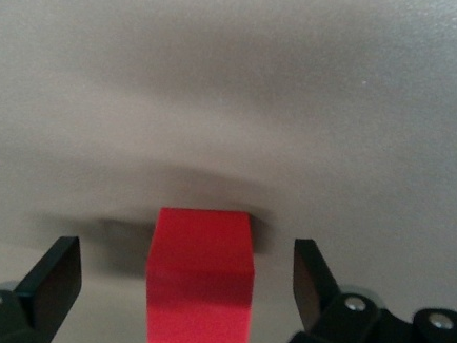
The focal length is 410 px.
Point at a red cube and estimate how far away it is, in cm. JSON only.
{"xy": [200, 291], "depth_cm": 13.0}
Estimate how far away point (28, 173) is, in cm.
15.4
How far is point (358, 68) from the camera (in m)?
0.139
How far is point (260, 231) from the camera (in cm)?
16.1
